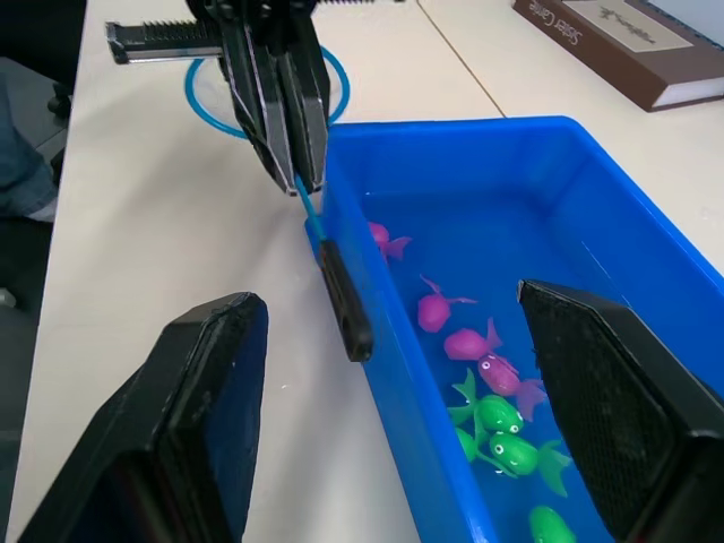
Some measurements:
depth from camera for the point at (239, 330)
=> 7.5 cm
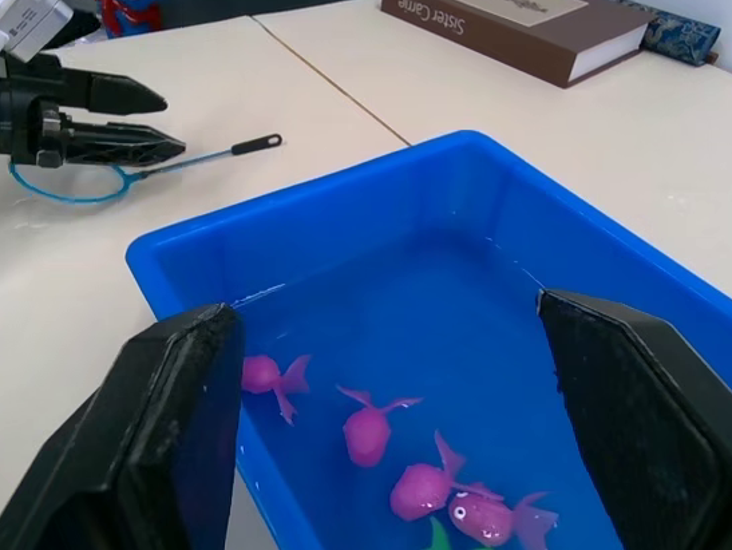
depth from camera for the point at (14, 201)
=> 36.9 cm
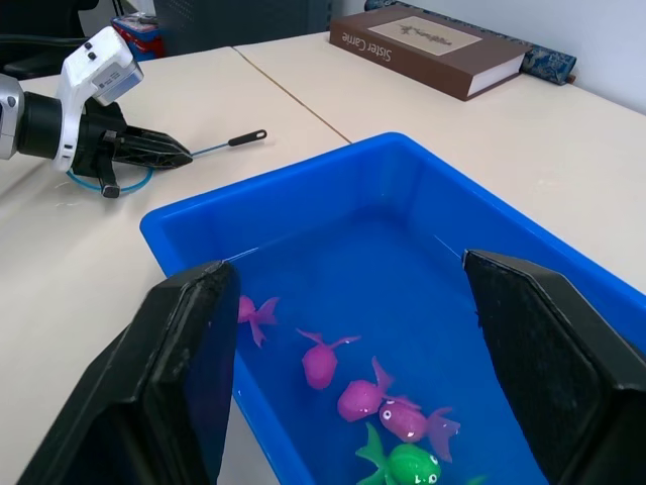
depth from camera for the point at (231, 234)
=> 27.0 cm
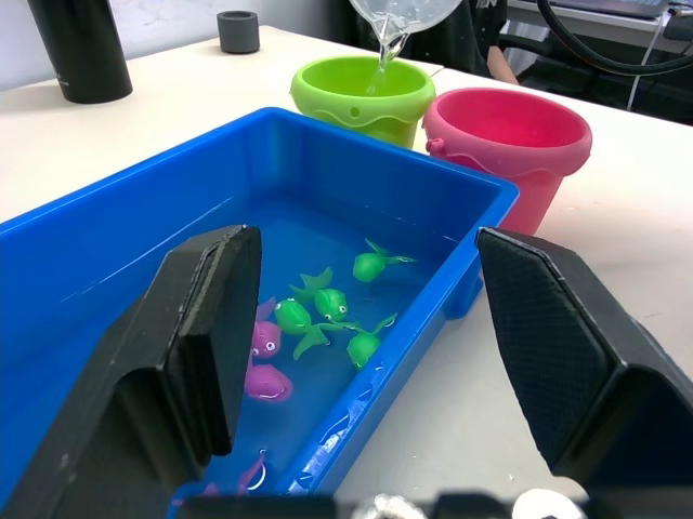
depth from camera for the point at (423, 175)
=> 26.3 cm
